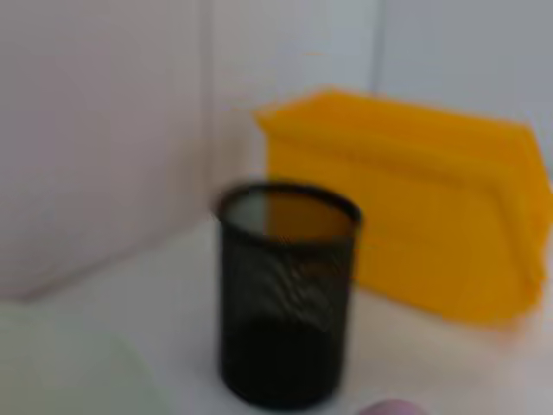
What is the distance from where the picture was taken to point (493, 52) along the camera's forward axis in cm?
71.4

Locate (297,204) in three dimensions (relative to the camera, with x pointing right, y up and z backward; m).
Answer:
(0.017, 0.003, -0.326)

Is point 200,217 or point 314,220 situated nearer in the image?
point 314,220

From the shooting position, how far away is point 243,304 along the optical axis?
0.279 meters

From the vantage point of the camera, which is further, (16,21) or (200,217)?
(200,217)

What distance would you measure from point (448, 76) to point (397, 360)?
536 millimetres

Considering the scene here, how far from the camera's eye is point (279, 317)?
27.9 centimetres

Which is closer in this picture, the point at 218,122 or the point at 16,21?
the point at 16,21

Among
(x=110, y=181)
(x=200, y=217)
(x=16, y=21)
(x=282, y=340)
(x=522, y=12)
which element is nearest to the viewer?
(x=282, y=340)

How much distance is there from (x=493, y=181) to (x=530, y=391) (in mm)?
128

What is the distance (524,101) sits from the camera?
28.11 inches

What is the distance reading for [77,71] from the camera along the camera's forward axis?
37.6 centimetres

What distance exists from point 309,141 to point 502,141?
16.3 centimetres

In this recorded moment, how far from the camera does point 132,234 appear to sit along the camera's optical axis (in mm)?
456

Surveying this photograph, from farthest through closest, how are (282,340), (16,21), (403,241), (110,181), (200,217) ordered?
(200,217), (110,181), (403,241), (16,21), (282,340)

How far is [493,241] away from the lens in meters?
0.338

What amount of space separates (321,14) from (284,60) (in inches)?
3.62

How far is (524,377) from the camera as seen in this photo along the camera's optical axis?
1.077 feet

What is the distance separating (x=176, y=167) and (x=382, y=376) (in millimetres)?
270

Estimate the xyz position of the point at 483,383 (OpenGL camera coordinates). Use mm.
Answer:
(128, -105, -320)

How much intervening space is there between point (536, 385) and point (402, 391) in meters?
0.086

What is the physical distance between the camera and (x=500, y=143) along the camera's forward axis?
1.416 ft

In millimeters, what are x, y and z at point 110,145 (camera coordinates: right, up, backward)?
(-127, 51, -418)
